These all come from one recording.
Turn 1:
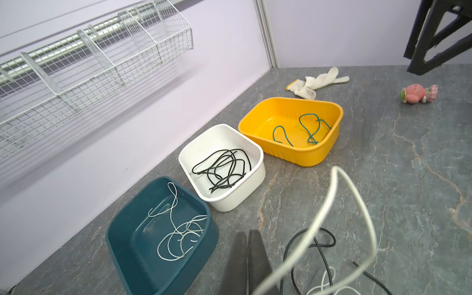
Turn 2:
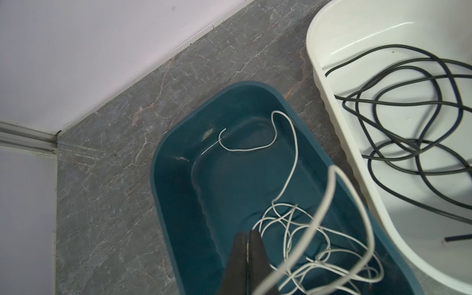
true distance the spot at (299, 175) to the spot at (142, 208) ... 23.4 cm
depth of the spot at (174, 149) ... 22.2 cm
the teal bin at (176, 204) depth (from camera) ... 21.0 cm
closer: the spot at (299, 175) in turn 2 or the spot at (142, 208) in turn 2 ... the spot at (299, 175) in turn 2
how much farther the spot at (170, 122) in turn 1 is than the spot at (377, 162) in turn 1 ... 34.1 cm
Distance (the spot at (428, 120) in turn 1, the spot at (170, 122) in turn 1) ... 72.8 cm
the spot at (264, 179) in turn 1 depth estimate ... 41.8 cm
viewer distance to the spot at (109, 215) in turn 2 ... 30.0 cm
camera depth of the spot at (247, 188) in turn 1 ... 37.6 cm
